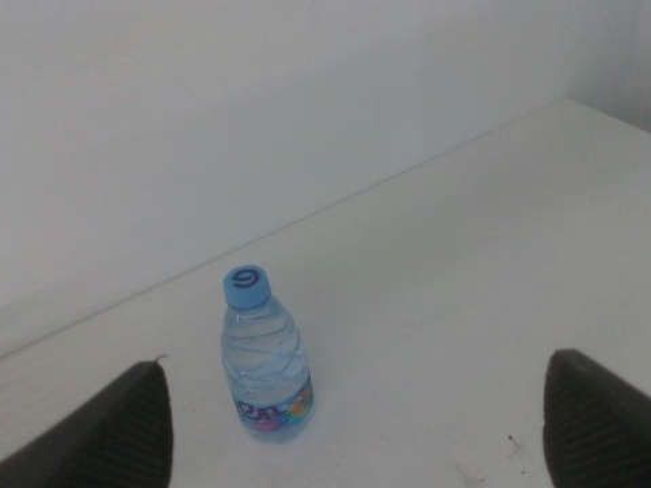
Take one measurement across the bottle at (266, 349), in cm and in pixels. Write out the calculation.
True size ~ 6.2 cm
Edges: (222, 361), (302, 341)
Apparent size = sqrt((302 - 222)**2 + (361 - 341)**2) = 82 px
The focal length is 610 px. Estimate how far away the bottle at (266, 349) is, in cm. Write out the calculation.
Depth = focal length * true size / apparent size = 610 * 6.2 / 82 = 46.1 cm
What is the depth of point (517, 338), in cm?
57.4
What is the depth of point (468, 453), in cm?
48.9
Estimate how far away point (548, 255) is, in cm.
65.2
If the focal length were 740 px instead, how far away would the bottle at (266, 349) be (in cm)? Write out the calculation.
Depth = focal length * true size / apparent size = 740 * 6.2 / 82 = 56.0 cm
